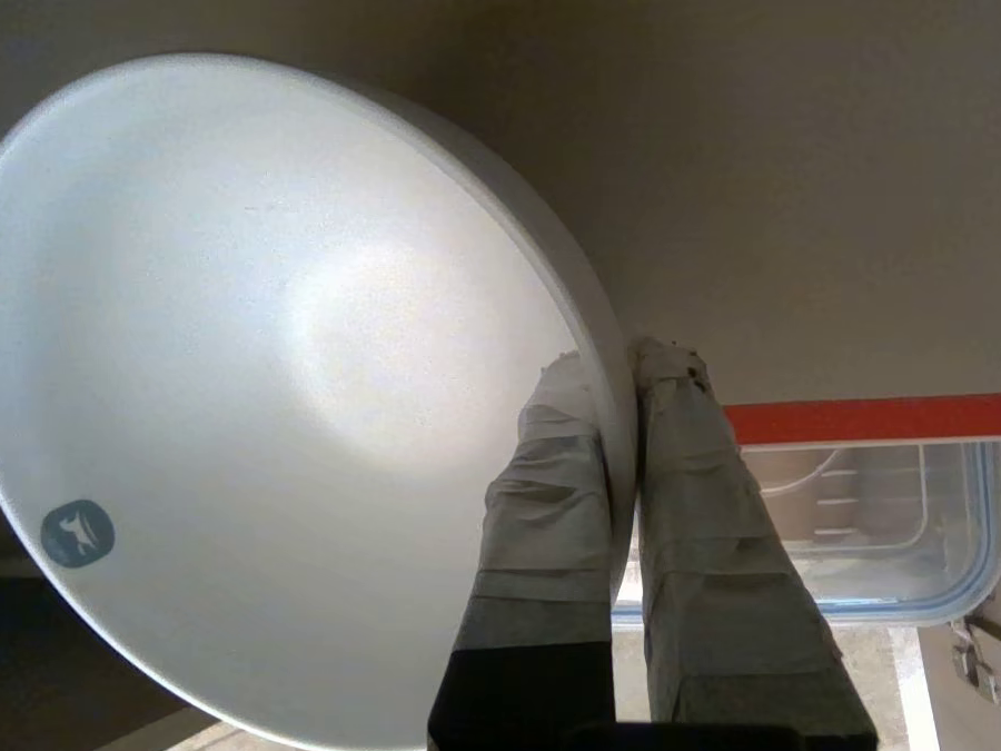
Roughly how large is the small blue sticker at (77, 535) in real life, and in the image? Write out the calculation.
Actual span ~ 1.2 cm
Opposite edges: (65, 504), (89, 564)
Apparent span = sqrt((89 - 65)**2 + (564 - 504)**2) = 65 px
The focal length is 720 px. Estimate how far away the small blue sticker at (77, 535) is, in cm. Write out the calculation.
Distance from the camera = focal length * actual span / apparent span = 720 * 1.2 / 65 = 13.3 cm
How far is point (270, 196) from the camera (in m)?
0.139
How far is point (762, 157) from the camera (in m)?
0.179
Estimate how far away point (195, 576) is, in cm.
14.8
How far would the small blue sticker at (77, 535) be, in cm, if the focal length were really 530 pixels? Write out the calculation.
Distance from the camera = focal length * actual span / apparent span = 530 * 1.2 / 65 = 9.8 cm
